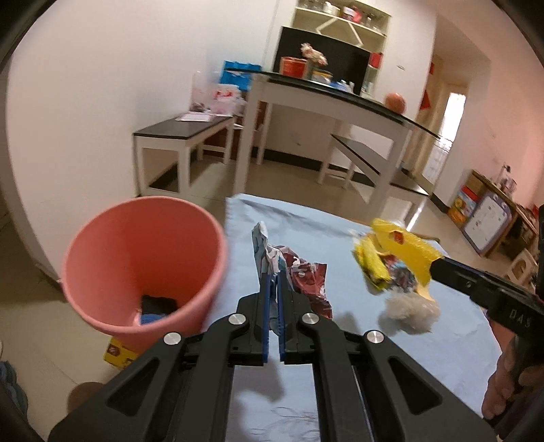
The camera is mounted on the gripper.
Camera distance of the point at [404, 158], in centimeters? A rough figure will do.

290

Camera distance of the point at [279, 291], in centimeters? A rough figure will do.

10

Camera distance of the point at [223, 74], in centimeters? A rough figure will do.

141

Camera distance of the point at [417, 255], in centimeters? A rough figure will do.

15

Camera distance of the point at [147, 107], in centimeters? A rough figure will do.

80

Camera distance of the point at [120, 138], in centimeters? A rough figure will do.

69

